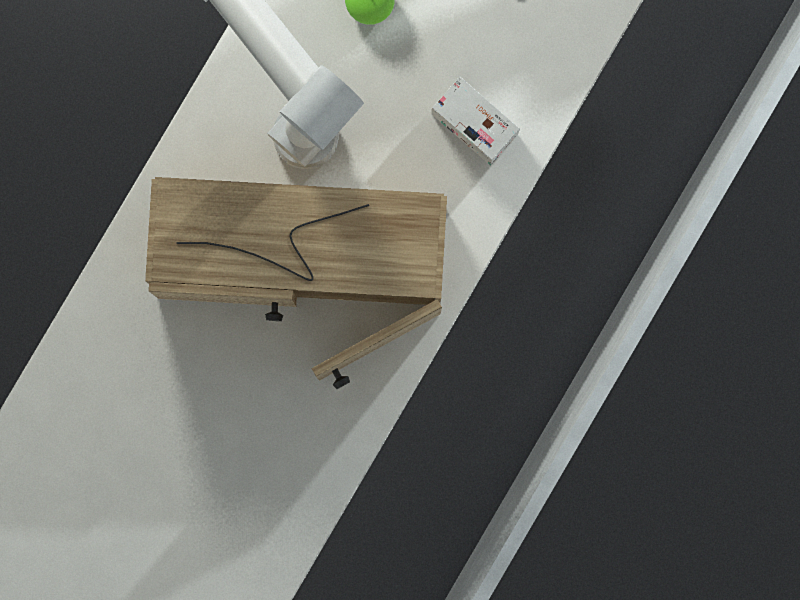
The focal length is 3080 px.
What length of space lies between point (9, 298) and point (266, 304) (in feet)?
2.970

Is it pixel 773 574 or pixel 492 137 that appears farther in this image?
pixel 773 574

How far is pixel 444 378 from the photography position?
547.8 centimetres

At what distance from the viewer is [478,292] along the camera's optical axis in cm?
548.8

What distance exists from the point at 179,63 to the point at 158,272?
1025 millimetres

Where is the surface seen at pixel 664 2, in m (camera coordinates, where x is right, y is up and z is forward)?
(0.474, 0.533, 5.519)

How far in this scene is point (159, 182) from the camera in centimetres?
457.1

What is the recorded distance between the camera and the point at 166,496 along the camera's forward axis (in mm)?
4732

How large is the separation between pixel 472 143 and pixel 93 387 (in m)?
0.694

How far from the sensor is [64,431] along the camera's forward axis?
473.9 cm

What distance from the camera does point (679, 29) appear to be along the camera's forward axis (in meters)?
5.516

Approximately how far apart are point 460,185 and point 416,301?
19.3cm

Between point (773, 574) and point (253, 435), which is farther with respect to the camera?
point (773, 574)

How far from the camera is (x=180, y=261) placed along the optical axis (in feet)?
14.974

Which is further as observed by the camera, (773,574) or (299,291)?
(773,574)

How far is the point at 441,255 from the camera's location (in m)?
4.564

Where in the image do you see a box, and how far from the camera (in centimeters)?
[475,120], 468.6 centimeters

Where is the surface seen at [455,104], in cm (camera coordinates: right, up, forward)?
(8.5, 29.8, 468.8)
